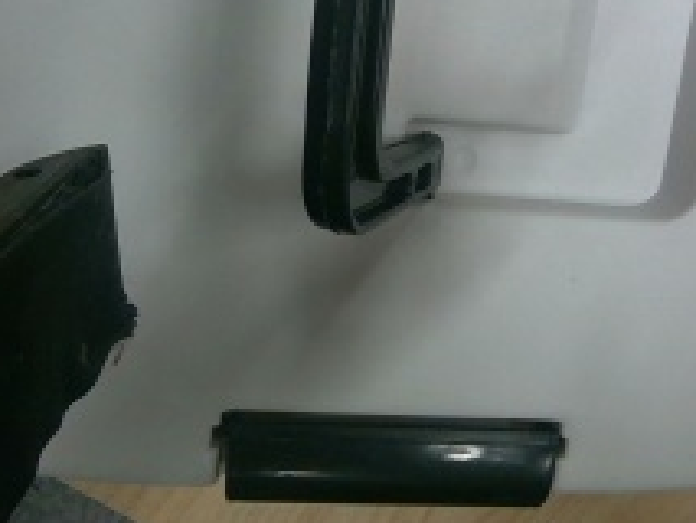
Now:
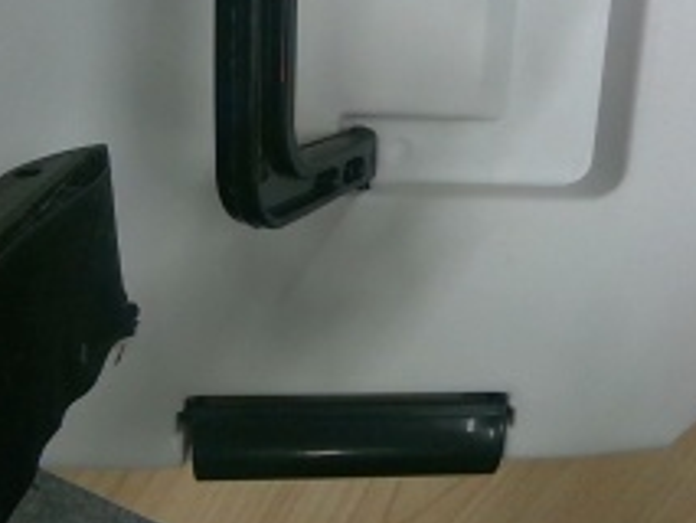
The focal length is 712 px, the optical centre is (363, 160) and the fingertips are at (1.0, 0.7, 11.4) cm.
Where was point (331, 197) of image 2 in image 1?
[404, 205]
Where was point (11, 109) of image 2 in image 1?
[57, 96]
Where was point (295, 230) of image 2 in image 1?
[368, 238]
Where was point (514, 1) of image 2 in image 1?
[595, 9]
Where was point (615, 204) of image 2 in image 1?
[685, 228]
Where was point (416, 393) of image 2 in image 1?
[464, 418]
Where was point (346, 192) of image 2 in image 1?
[413, 201]
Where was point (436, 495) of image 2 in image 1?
out of view
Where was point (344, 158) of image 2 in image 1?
[418, 164]
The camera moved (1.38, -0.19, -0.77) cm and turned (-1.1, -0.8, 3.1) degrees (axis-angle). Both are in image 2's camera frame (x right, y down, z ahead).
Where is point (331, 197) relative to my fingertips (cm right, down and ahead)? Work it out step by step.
In image 1: (404, 205)
Lens distortion: small
Without the rotation = (404, 205) rotated by (1.1, 0.8, -3.1) degrees = (416, 189)
Parallax in x = 416 - 331 = 85 px
Pixels from centre = 416 - 363 = 53 px
Depth = (focal length * move right - pixels from centre * move ahead) / parallax = (712 * 1.38 - 53 * (-0.77)) / 85 = (982.56 - (-40.81)) / 85 = 1023.37 / 85 = 12.0 cm
Right of the camera = (x - centre x) * depth / focal length = (331 - 363) * 12.0 / 712 = -0.5 cm
Down from the camera = (y - centre y) * depth / focal length = (197 - 160) * 12.0 / 712 = 0.6 cm
Offset = (right, down, depth) - fingertips = (-0.5, 0.6, 12.0) - (1.0, 0.7, 11.4) = (-1.5, -0.1, 0.6) cm
Would closing now pinch that exact spot? maybe
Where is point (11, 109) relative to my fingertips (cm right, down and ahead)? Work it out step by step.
In image 1: (57, 96)
Lens distortion: small
Without the rotation = (57, 96) rotated by (1.1, 0.8, -3.1) degrees = (65, 99)
Parallax in x = 65 - 11 = 54 px
Pixels from centre = 65 - 363 = -298 px
Depth = (focal length * move right - pixels from centre * move ahead) / parallax = (712 * 1.38 - (-298) * (-0.77)) / 54 = (982.56 - 229.46) / 54 = 753.1 / 54 = 13.9 cm
Right of the camera = (x - centre x) * depth / focal length = (11 - 363) * 13.9 / 712 = -6.9 cm
Down from the camera = (y - centre y) * depth / focal length = (109 - 160) * 13.9 / 712 = -1.0 cm
Offset = (right, down, depth) - fingertips = (-6.9, -1.0, 13.9) - (1.0, 0.7, 11.4) = (-7.9, -1.7, 2.5) cm
Would closing now pinch that exact spot? no
